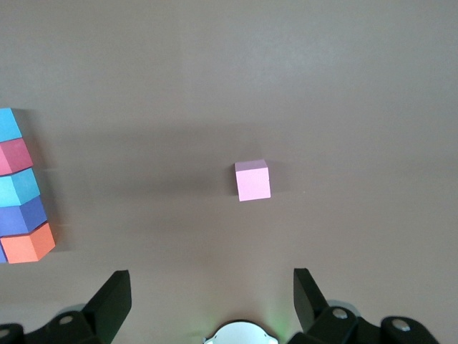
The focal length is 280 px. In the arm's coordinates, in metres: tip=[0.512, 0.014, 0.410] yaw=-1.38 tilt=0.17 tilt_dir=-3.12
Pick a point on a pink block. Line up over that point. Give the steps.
Pink block: at (252, 173)
Going straight down, the gripper lands at: (228, 146)
Gap right in the image ≈ 0.044 m
Gap up in the image ≈ -0.041 m
Image right, in the arm's axes = (cos(yaw), sin(yaw)) = (cos(-1.38), sin(-1.38)) = (0.190, -0.982)
Image up, in the arm's axes = (-sin(yaw), cos(yaw)) = (0.982, 0.190)
Move = gap right * image right + gap up * image up = 0.044 * (0.190, -0.982) + (-0.041) * (0.982, 0.190) = (-0.032, -0.051) m
New position = tip + move = (0.512, 0.014) + (-0.032, -0.051) = (0.480, -0.037) m
Length of the move = sqrt((-0.032)^2 + (-0.051)^2) = 0.060 m
Lined up already (within 0.02 m)? 0.060 >= 0.02, so no
